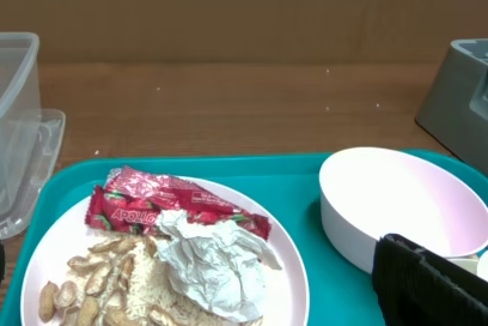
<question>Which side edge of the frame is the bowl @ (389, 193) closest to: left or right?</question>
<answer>right</answer>
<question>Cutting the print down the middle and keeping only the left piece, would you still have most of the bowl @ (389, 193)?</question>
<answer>no</answer>
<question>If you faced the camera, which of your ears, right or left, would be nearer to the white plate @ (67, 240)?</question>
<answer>right</answer>
